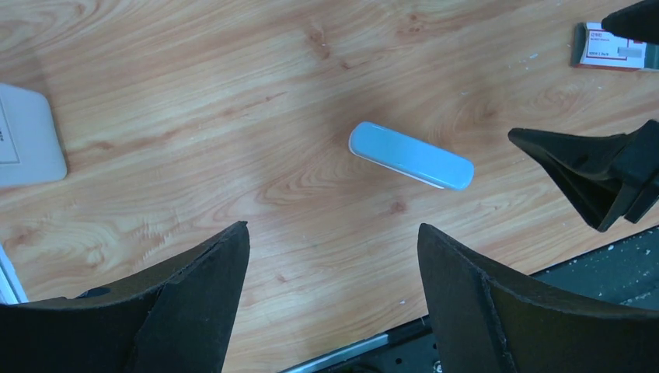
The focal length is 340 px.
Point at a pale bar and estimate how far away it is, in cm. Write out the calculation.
Location: (411, 155)
Edges: (351, 133), (471, 180)
Span in the image = √((471 − 351)² + (180 − 133)²) = 129 px
Real span ≈ 10.5 cm
Depth = focal length × real span / span in the image = 340 × 10.5 / 129 = 27.7 cm
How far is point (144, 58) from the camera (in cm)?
28.9
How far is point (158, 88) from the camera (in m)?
0.292
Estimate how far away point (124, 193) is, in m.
0.298
